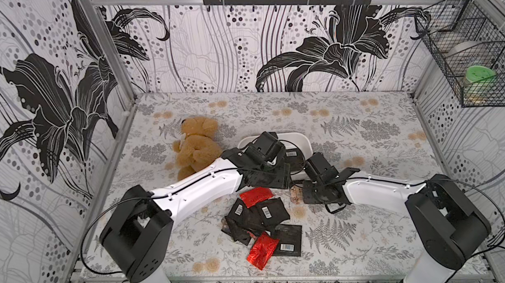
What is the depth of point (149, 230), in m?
0.44
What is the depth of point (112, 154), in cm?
111.8
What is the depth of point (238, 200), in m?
0.92
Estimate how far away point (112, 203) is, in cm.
94.4
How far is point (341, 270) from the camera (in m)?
0.81
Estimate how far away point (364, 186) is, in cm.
62.0
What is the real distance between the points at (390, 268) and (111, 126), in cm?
103.6
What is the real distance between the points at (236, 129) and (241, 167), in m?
0.54
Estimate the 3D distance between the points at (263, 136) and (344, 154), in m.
0.48
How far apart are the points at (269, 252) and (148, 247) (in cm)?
45.5
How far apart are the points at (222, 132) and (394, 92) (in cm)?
73.0
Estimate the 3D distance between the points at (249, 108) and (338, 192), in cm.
59.7
